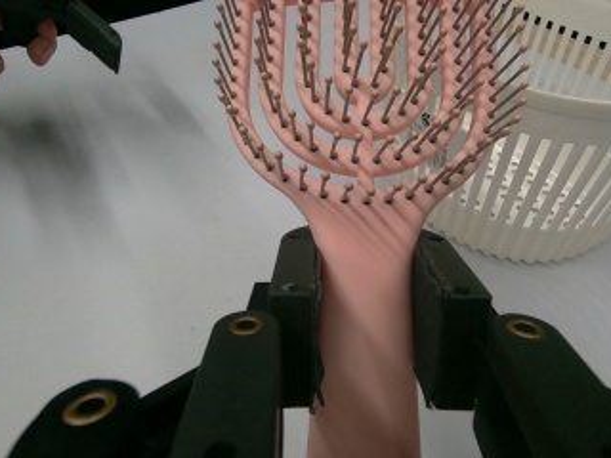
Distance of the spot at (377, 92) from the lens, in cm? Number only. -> 8.0
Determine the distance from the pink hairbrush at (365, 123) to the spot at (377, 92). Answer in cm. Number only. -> 0.7
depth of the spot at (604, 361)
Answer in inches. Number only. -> 7.1
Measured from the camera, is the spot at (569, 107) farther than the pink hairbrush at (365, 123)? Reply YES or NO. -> YES
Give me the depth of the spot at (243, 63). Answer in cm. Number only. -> 8.4
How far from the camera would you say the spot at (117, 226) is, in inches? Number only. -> 10.4
